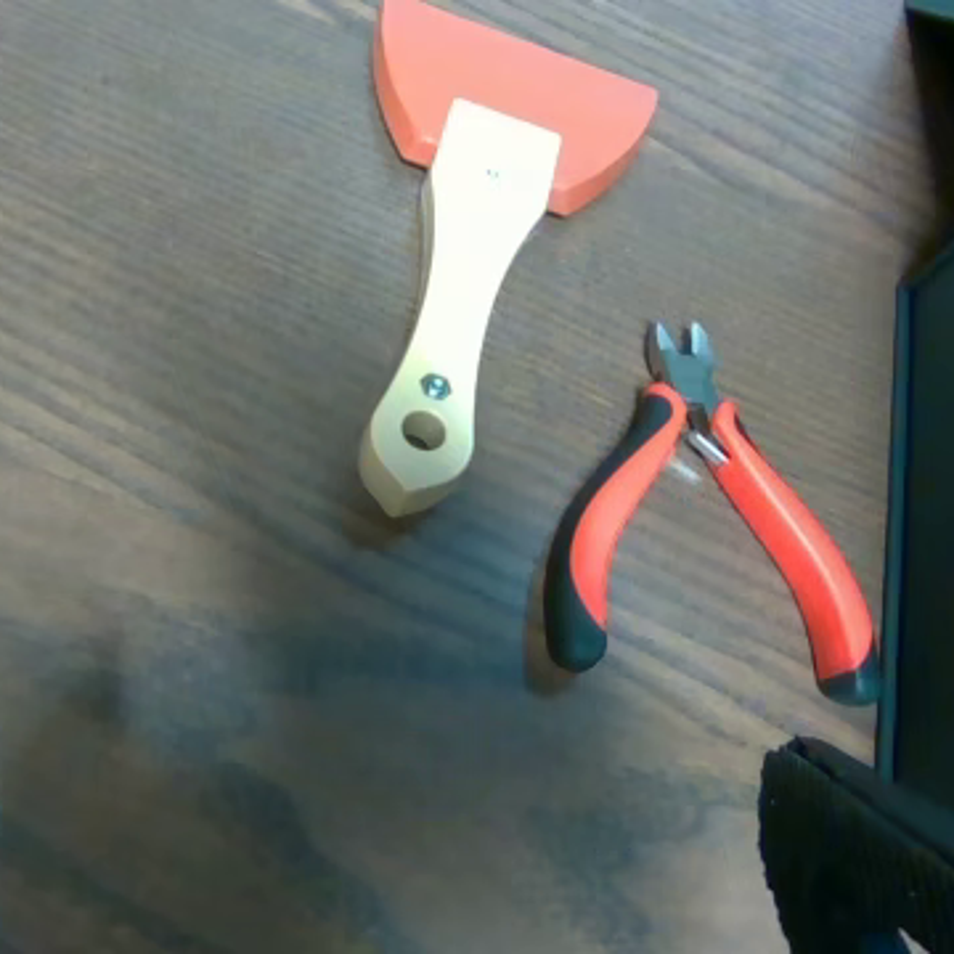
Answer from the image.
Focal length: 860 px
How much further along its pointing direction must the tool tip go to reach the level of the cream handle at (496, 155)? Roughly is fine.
19 centimetres.
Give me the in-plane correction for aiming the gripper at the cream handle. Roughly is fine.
Right by 4 centimetres, then up by 5 centimetres.
